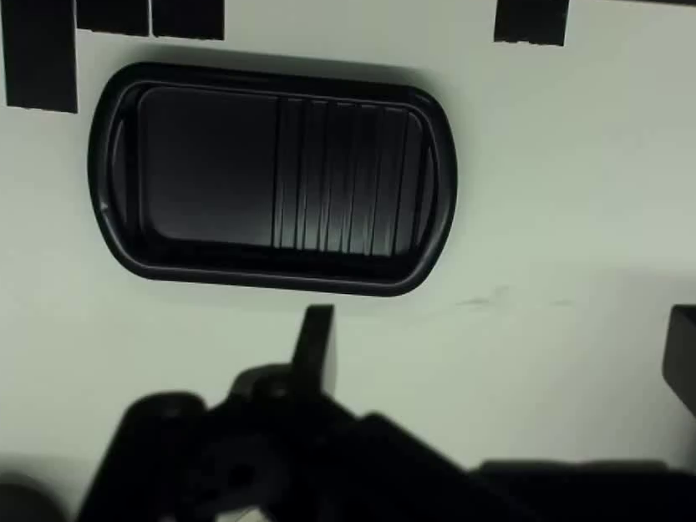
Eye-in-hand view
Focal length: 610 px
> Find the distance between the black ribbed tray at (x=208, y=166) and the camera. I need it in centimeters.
about 46 cm
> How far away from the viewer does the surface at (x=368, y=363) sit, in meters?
about 0.51 m
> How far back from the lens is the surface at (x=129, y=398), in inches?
about 21 in
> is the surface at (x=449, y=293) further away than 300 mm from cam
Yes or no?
yes
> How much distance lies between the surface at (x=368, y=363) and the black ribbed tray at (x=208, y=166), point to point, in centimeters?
about 20 cm
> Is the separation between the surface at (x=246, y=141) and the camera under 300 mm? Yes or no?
no
